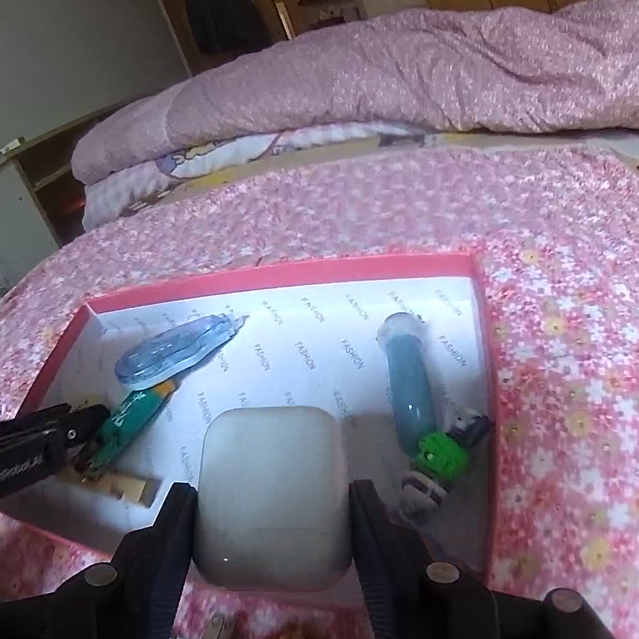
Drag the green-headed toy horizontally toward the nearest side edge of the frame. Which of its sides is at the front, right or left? right
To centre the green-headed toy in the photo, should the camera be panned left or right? right
